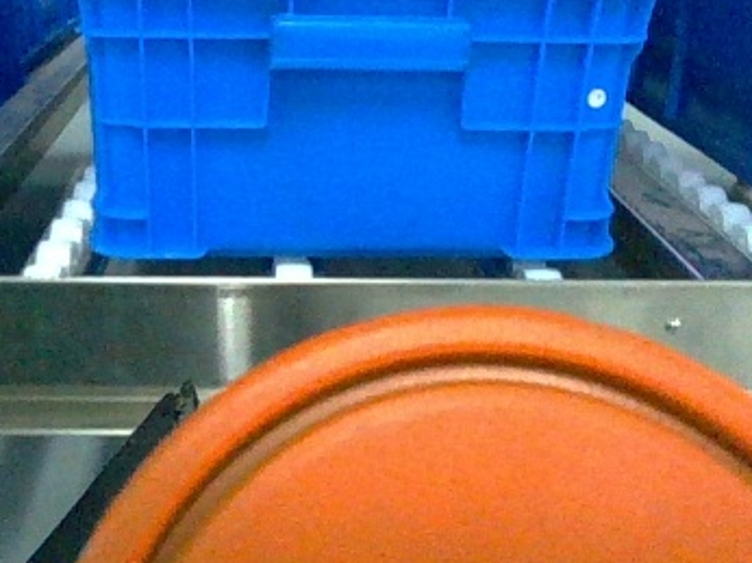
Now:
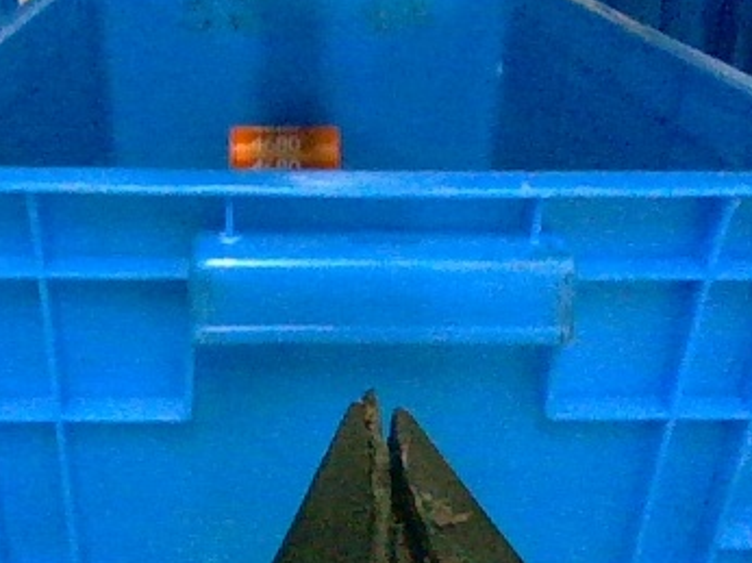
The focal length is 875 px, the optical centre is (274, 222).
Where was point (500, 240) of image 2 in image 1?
[432, 17]
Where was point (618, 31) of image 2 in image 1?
out of view
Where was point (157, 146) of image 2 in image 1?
hidden
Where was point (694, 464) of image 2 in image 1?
[549, 165]
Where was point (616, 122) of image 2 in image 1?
hidden
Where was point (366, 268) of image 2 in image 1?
[361, 27]
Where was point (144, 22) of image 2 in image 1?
out of view
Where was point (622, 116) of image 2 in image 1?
hidden
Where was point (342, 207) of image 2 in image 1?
out of view
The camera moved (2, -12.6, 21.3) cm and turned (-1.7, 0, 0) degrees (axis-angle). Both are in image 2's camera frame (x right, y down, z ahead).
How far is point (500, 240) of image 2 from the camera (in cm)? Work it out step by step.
In image 1: (432, 17)
Lens distortion: small
With the camera's turn undone = (432, 17) rotated by (1.7, 0, 0) degrees = (433, -11)
Shift in y = -11 - 240 = -251 px
Pixels from centre = -11 - 222 = -233 px
Depth = (focal length * move down - pixels from centre * move ahead) / shift = (875 * (-12.6) - (-233) * 21.3) / (-251) = (-11025 - (-4962.9)) / (-251) = -6062.1 / (-251) = 24.2 cm
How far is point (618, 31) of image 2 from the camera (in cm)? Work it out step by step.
In image 1: out of view, so can't triangulate
Estimated depth: about 44.2 cm
